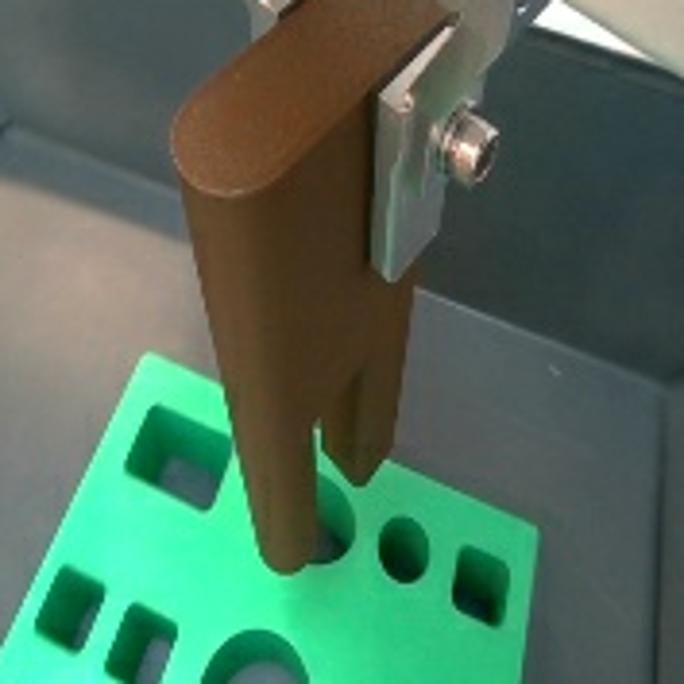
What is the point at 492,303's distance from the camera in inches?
16.85

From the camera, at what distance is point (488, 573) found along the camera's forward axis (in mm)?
320

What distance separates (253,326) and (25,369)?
334 mm

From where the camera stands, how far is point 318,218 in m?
0.119

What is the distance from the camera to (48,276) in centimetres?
42.9

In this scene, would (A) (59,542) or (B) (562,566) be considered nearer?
(A) (59,542)

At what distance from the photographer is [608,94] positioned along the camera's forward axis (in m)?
0.337

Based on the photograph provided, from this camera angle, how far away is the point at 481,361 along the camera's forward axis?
1.372 ft

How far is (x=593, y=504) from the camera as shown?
378mm

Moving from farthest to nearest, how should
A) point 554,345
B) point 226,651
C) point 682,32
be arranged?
point 554,345
point 226,651
point 682,32

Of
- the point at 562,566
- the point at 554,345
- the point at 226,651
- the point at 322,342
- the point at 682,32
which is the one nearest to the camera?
the point at 682,32

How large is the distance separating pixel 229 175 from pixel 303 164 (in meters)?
0.013

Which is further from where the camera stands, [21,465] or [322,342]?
[21,465]

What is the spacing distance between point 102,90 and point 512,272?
1.024ft

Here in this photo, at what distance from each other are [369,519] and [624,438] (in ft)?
0.628

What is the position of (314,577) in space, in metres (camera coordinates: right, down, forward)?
(-0.014, 0.087, 0.299)

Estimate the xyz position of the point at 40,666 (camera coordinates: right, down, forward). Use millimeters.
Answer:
(-139, 112, 274)

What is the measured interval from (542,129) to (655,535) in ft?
0.644

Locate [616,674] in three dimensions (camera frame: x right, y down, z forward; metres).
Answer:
(0.150, 0.136, 0.336)

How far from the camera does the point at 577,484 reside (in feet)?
1.256

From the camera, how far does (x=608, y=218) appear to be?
1.220ft

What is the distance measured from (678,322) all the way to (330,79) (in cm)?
35.3

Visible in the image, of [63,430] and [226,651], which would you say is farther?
[63,430]
